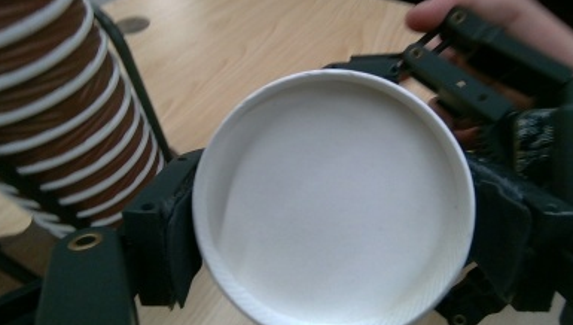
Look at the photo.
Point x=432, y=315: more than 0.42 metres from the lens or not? Nope
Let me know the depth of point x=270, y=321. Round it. 0.08 metres.
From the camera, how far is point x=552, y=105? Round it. Roughly 0.11 metres.
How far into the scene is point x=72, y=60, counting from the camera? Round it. Point x=72, y=60 sits about 0.14 metres away.
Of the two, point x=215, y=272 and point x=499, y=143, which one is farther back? It would be point x=499, y=143.
